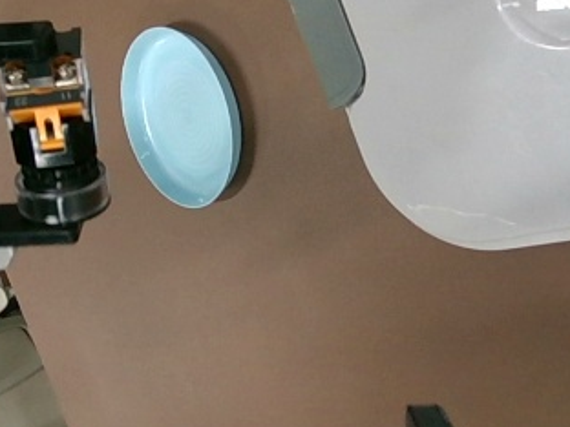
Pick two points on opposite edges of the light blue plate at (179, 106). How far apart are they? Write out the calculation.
Real span: about 18.2 cm
Opposite edges: (152, 28), (209, 201)
Span in the image = sqrt((209 - 152)^2 + (201 - 28)^2) = 182 px
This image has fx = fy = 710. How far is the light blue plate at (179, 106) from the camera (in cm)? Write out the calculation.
Depth = focal length * real span / span in the image = 710 * 18.2 / 182 = 71.0 cm
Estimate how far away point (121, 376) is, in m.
1.01
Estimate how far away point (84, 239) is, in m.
0.98
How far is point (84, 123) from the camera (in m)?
0.28
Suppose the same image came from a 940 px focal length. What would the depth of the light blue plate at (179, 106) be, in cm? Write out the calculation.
Depth = focal length * real span / span in the image = 940 * 18.2 / 182 = 94.0 cm
